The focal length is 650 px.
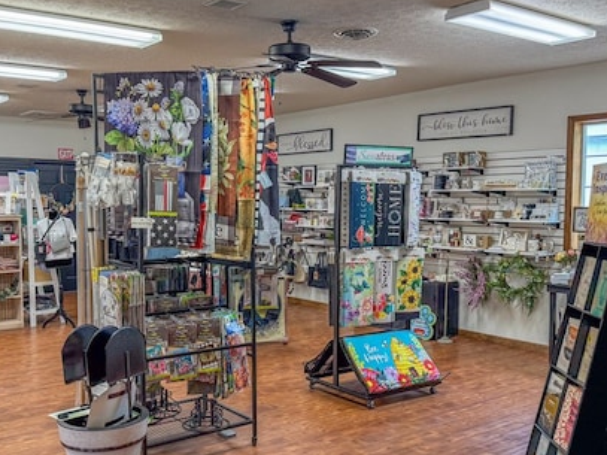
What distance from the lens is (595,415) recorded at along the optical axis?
7.41 feet

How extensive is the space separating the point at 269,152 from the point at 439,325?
428 centimetres

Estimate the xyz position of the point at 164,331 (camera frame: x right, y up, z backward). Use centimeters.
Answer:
(-85, -64, -387)

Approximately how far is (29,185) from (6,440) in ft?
15.1

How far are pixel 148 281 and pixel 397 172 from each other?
2.32 m

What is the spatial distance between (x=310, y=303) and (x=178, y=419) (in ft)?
18.0

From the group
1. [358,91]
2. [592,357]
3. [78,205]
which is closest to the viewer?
[592,357]

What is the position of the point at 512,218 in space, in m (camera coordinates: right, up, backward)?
(2.22, 0.09, -7.16)

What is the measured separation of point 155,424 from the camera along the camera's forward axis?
4.31 m

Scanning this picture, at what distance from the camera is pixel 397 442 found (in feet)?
14.1

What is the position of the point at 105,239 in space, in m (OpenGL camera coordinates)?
(-1.26, -0.08, -4.00)

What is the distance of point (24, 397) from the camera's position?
16.4 ft

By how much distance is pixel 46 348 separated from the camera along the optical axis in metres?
6.69

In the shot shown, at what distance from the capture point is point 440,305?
7585mm

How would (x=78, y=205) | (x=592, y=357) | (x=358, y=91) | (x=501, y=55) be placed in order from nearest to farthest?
(x=592, y=357)
(x=78, y=205)
(x=501, y=55)
(x=358, y=91)

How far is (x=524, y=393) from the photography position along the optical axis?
549cm

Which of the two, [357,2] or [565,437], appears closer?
[565,437]

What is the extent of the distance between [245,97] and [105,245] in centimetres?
128

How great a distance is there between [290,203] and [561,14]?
18.3ft

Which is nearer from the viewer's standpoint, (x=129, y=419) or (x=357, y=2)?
(x=129, y=419)

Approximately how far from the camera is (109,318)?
3.72 meters

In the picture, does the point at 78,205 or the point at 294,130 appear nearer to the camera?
the point at 78,205

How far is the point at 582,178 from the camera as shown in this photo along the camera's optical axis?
6.91m
